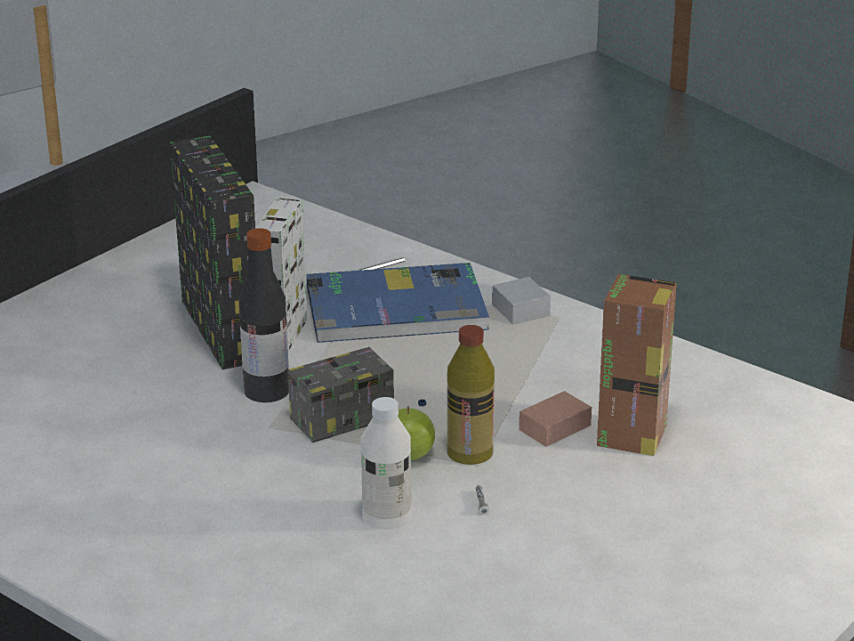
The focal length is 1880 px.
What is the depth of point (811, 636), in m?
2.027
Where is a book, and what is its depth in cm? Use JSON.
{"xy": [395, 302], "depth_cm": 263.2}
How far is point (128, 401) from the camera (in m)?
2.449
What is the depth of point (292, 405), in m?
2.389
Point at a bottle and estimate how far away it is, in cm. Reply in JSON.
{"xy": [263, 324], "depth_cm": 238.7}
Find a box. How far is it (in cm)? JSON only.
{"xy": [212, 242], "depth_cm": 243.0}
